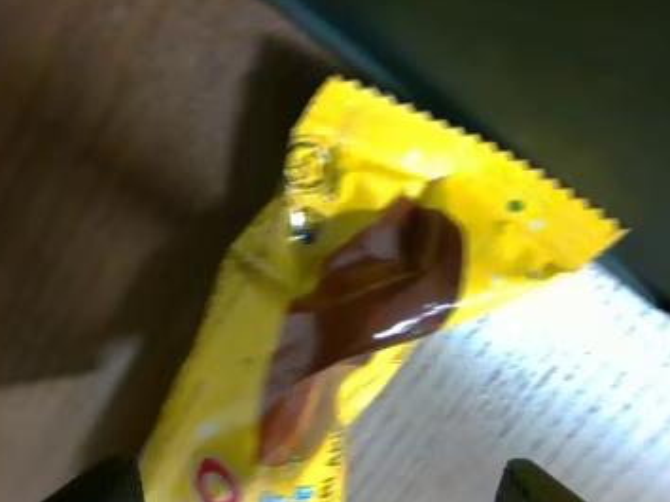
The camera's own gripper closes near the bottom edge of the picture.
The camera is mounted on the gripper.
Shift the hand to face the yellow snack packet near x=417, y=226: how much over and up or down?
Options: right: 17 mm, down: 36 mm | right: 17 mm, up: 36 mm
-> right: 17 mm, up: 36 mm
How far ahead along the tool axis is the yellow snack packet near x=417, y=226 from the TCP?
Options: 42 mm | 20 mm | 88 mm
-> 20 mm
